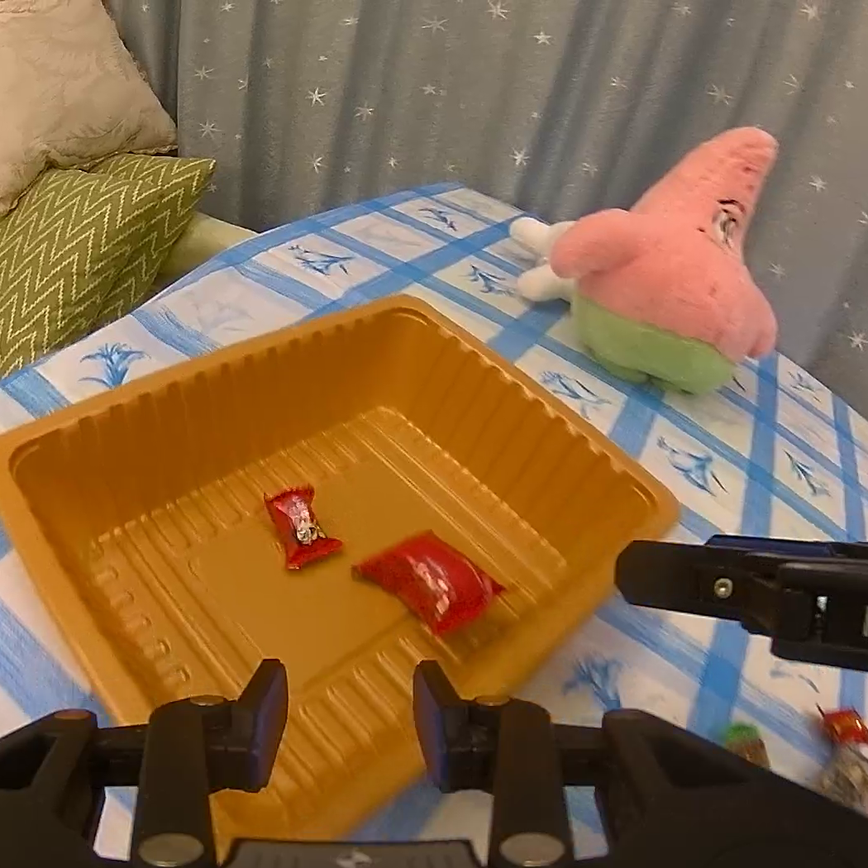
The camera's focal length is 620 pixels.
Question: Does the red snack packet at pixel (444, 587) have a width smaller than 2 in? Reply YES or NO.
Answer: YES

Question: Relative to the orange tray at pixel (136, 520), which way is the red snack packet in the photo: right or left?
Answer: right

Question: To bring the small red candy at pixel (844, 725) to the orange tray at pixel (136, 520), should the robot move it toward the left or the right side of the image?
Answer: left

